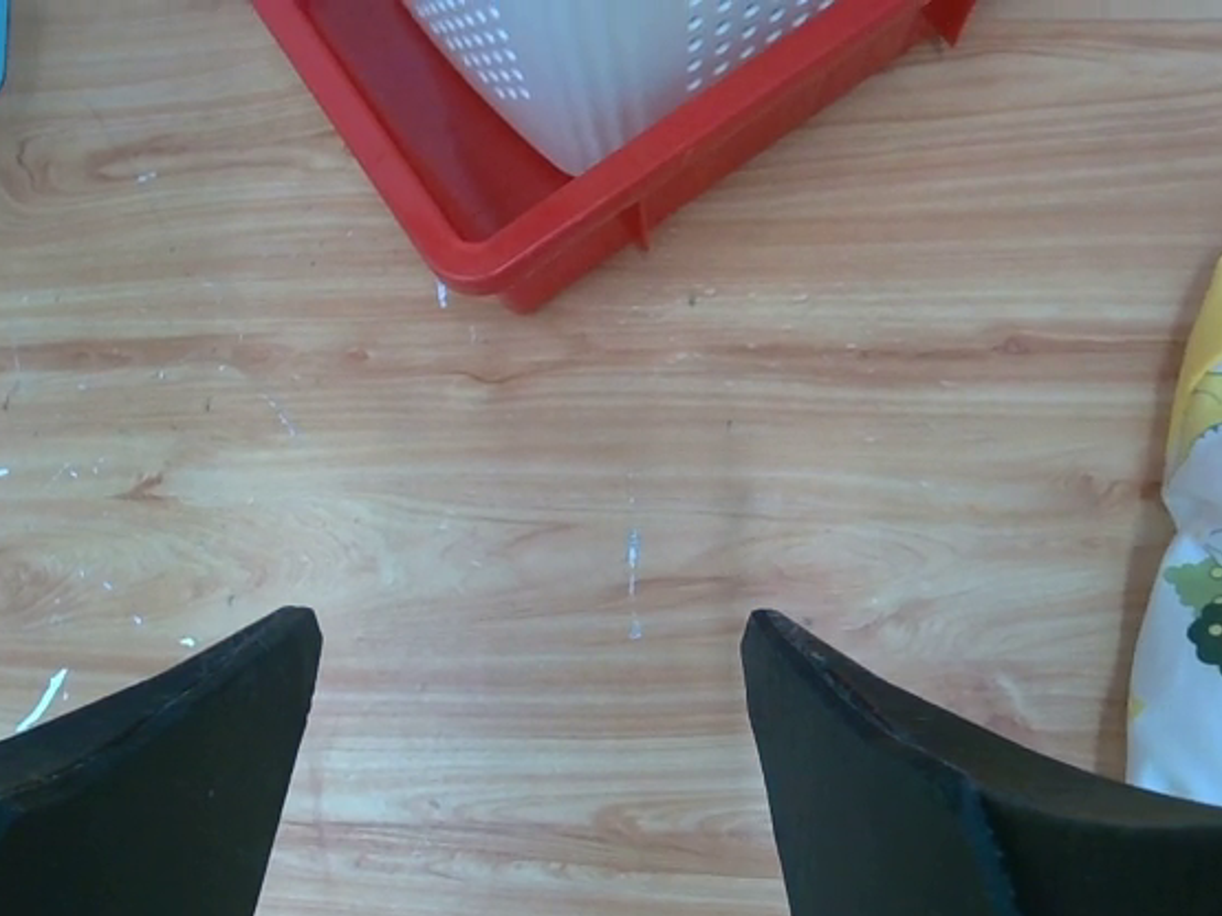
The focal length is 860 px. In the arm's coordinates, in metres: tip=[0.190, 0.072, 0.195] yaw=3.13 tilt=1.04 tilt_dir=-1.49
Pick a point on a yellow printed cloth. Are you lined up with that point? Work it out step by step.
Yellow printed cloth: at (1220, 573)
Where the gripper would land if lowered straight down: (620, 655)
Gap right in the picture: about 0.192 m
Gap up in the picture: about 0.024 m
Picture right, in the arm's axes = (cos(yaw), sin(yaw)) = (cos(3.13), sin(3.13)) = (-1.000, 0.012)
Picture up, in the arm's axes = (-sin(yaw), cos(yaw)) = (-0.012, -1.000)
Move = gap right * picture right + gap up * picture up = 0.192 * (-1.000, 0.012) + 0.024 * (-0.012, -1.000) = (-0.192, -0.022) m
Target = tip + move = (0.190, 0.072) + (-0.192, -0.022) = (-0.002, 0.050) m
Distance to move = sqrt((-0.192)^2 + (-0.022)^2) = 0.193 m
Lined up (within 0.02 m)? 0.193 >= 0.02, so no
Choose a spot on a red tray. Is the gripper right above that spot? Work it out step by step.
Red tray: at (527, 243)
Where the gripper would land if lowered straight down: (620, 655)
Gap right in the picture: about -0.023 m
Gap up in the picture: about 0.131 m
Picture right, in the arm's axes = (cos(yaw), sin(yaw)) = (cos(3.13), sin(3.13)) = (-1.000, 0.012)
Picture up, in the arm's axes = (-sin(yaw), cos(yaw)) = (-0.012, -1.000)
Move = gap right * picture right + gap up * picture up = -0.023 * (-1.000, 0.012) + 0.131 * (-0.012, -1.000) = (0.021, -0.131) m
Target = tip + move = (0.190, 0.072) + (0.021, -0.131) = (0.211, -0.059) m
Distance to move = sqrt(0.021^2 + (-0.131)^2) = 0.133 m
Lined up (within 0.02 m)? 0.133 >= 0.02, so no
